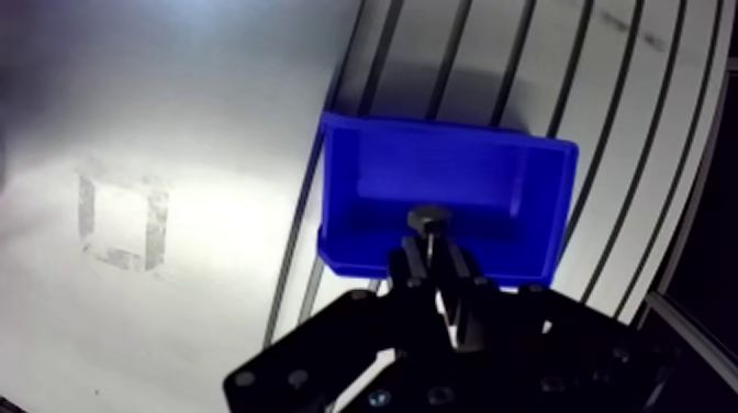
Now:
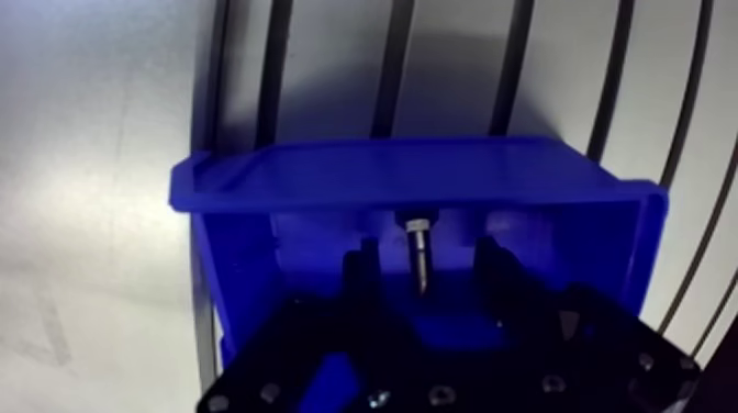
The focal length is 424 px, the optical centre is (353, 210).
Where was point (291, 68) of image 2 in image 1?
[386, 74]
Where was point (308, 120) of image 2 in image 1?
[391, 105]
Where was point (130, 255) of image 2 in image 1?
[255, 173]
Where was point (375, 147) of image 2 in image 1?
[430, 122]
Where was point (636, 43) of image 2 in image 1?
[577, 85]
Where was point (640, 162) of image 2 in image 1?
hidden
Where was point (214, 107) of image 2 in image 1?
[336, 88]
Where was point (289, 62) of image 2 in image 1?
[386, 70]
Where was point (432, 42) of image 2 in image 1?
[464, 72]
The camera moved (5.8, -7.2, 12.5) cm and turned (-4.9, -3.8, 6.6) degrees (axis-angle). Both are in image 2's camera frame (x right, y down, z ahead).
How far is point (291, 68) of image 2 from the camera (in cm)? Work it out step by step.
In image 1: (386, 74)
Lens distortion: too large to triangulate
Estimated depth ≈ 17.0 cm
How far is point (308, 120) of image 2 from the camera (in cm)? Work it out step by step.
In image 1: (391, 105)
Lens distortion: small
With the camera's turn undone = (391, 105) rotated by (4.9, 3.8, -6.6) degrees = (406, 59)
Parallax in x = 406 − 308 = 98 px
Pixels from centre = 406 − 353 = 53 px
Depth = (focal length × move right − pixels from centre × move ahead) ÷ parallax = (424 × 5.8 − 53 × 12.5) ÷ 98 = (2459.2 − 662.5) ÷ 98 = 1796.7 ÷ 98 = 18.3 cm
